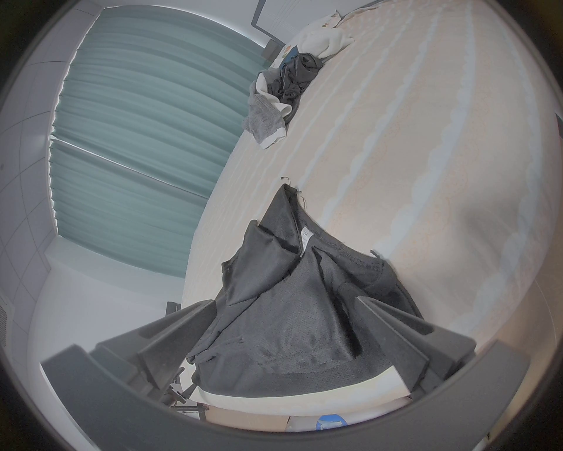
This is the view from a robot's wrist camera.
Depth estimate for pixel x=191, y=134, please. In cm, please. Digits only.
126
In three-dimensional space, how far apart are pixel x=199, y=181 and pixel x=387, y=226? In cm, please. Digits only.
184
Now determine: pixel x=199, y=181 or pixel x=281, y=86, which is farther from the camera?
pixel x=199, y=181
